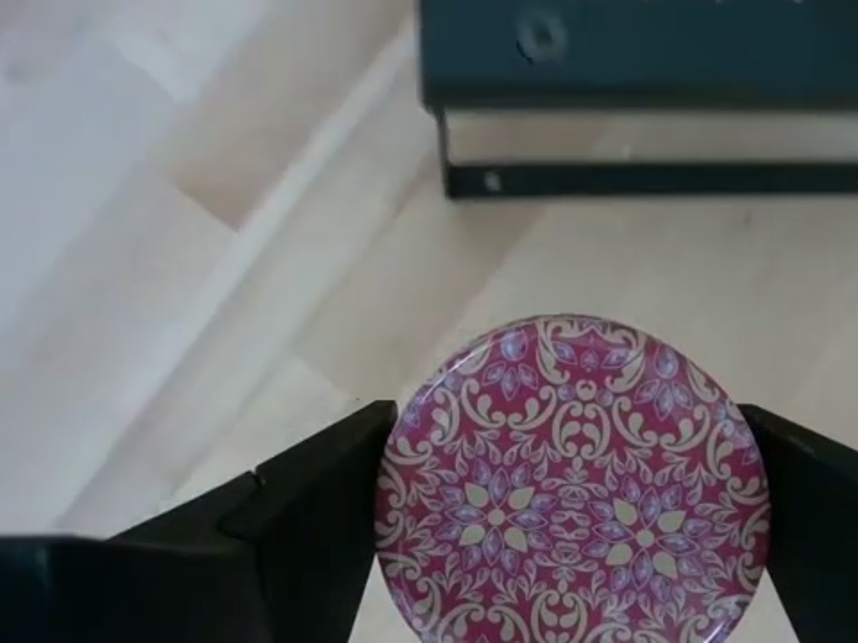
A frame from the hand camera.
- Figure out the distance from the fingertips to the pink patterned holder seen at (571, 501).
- 2.5 cm.
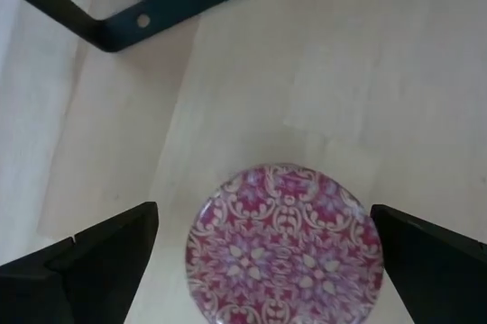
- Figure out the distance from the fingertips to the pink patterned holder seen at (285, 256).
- 2.3 cm.
